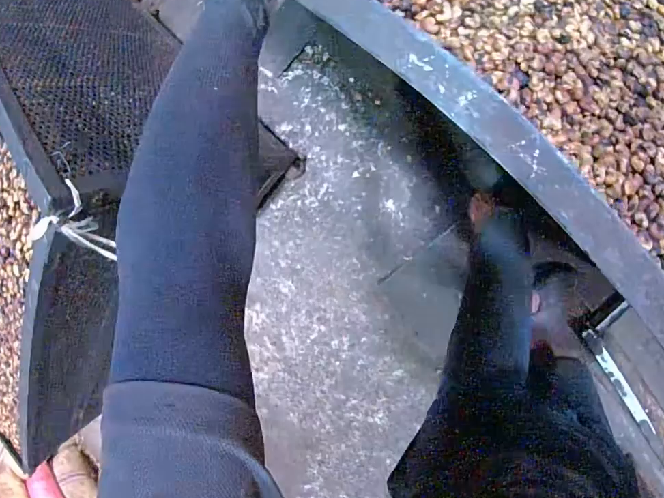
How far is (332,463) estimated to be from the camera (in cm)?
169.2

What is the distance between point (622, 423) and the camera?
1.062 metres

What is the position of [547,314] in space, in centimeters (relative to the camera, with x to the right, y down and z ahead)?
(64.4, 18.9, 112.4)

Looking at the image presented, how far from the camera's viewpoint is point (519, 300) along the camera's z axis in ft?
2.279

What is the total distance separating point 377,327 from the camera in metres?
1.444

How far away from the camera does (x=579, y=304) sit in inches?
44.11

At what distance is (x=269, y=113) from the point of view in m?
1.390

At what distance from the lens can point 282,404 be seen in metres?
1.716

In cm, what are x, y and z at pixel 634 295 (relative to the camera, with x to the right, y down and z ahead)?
(24.2, 3.2, 27.0)

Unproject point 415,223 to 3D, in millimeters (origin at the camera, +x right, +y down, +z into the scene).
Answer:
(260, -81, 1300)

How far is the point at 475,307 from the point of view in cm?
63.3

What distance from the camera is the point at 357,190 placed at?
1.350 metres
